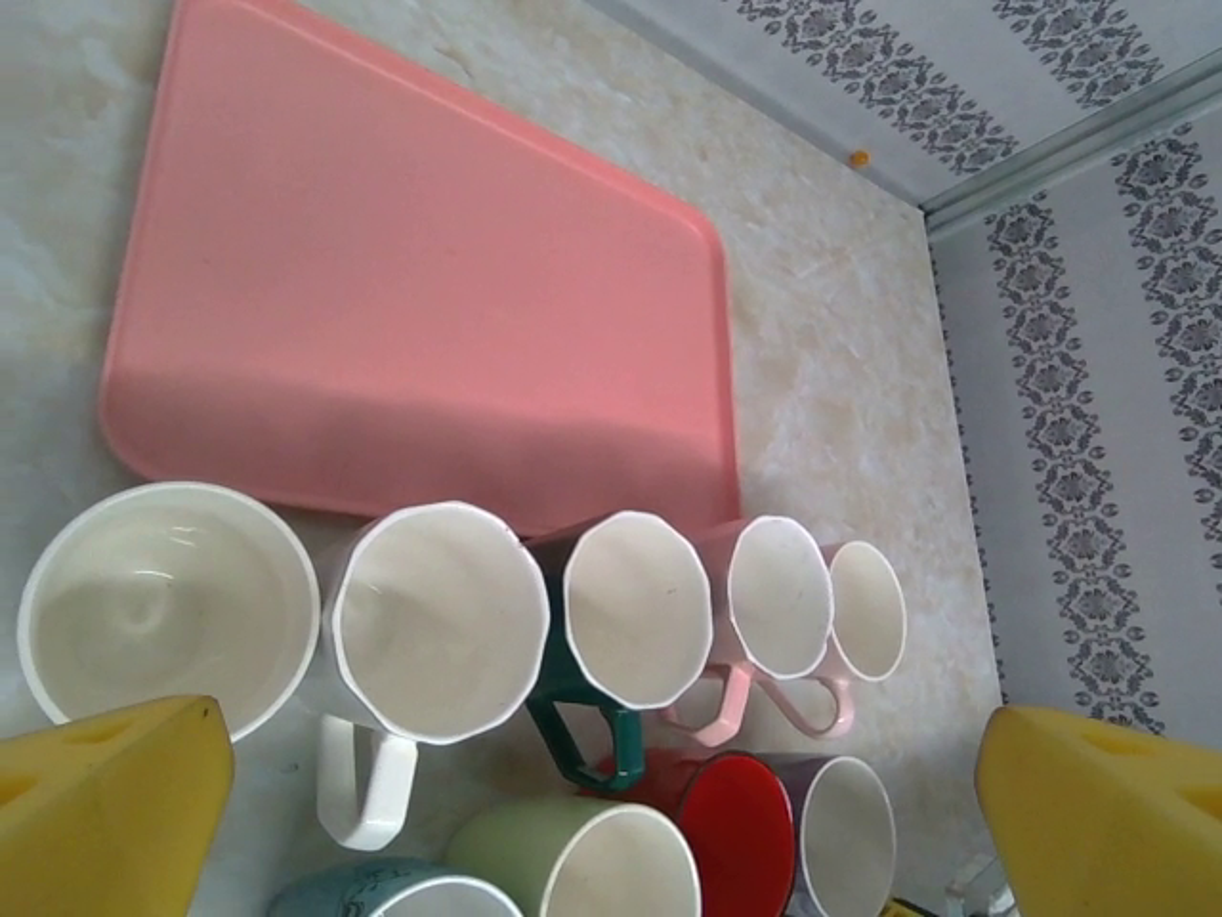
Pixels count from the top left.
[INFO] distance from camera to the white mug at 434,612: 31.0 cm
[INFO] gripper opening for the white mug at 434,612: 7.1 cm
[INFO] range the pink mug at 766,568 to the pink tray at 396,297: 24.9 cm
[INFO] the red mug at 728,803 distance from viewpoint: 38.8 cm
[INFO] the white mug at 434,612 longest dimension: 11.1 cm
